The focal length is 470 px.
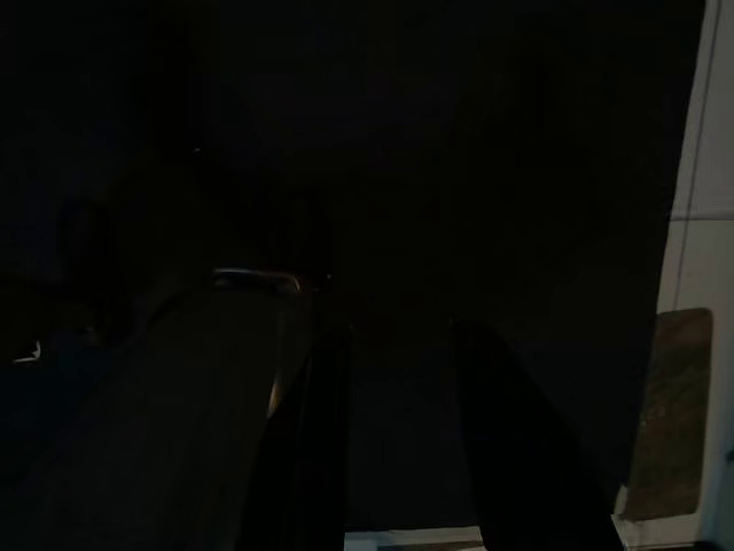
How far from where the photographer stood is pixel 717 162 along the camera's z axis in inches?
24.28

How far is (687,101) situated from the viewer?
60.7 centimetres

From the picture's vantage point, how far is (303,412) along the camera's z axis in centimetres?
7.3

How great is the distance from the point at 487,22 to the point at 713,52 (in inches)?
11.43

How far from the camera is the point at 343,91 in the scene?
0.590 meters

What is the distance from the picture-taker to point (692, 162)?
0.609 m

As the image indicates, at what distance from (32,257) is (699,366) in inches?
37.59

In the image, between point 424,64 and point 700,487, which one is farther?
point 700,487

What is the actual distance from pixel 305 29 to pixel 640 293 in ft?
1.901

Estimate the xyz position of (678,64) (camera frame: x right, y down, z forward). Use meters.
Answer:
(0.398, -0.255, 0.591)

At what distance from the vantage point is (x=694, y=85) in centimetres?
58.3

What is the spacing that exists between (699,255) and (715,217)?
54mm

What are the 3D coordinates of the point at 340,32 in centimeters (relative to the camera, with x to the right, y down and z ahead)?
(-3.3, -28.7, 57.2)

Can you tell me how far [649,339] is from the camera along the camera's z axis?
68.7 centimetres

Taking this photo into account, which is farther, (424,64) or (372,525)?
(372,525)

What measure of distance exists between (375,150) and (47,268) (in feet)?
1.550

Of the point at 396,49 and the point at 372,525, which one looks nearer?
the point at 396,49

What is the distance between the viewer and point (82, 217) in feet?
2.025

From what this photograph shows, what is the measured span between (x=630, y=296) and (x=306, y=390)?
0.704 metres

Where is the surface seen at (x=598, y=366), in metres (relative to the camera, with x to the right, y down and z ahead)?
(0.346, 0.151, 0.690)

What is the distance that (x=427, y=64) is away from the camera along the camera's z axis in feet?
1.919
